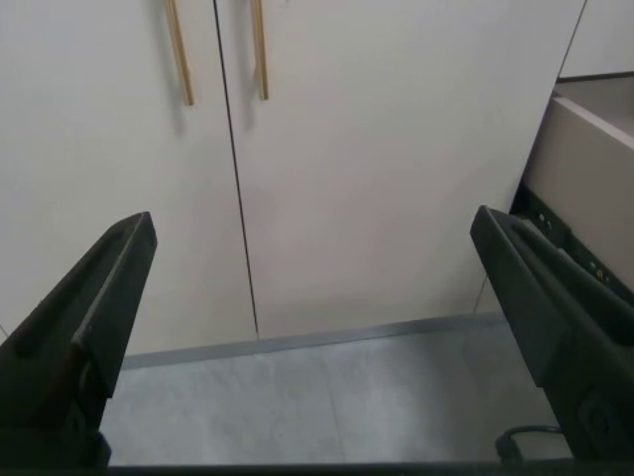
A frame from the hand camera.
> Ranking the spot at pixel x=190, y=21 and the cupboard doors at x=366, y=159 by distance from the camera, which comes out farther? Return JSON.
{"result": "cupboard doors at x=366, y=159"}
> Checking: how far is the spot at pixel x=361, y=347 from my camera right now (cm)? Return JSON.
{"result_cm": 91}
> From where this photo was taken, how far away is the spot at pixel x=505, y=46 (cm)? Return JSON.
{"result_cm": 48}
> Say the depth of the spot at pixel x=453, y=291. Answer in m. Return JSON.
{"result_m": 0.77}
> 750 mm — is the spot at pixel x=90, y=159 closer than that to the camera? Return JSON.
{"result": true}
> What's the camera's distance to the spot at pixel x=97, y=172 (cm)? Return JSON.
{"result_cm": 47}
